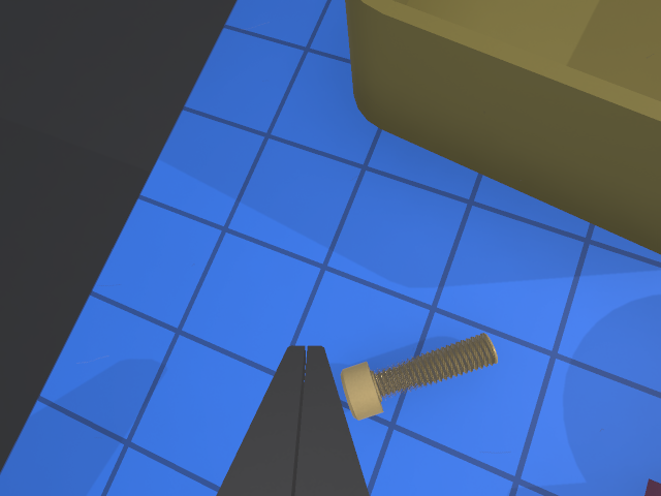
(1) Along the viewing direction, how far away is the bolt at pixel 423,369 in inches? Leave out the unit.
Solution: 5.9
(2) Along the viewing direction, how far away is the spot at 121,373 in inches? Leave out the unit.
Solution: 6.9
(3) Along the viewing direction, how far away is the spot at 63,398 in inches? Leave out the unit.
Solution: 6.9
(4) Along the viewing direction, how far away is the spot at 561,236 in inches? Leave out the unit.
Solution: 6.6
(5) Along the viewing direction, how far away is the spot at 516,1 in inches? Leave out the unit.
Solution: 7.5
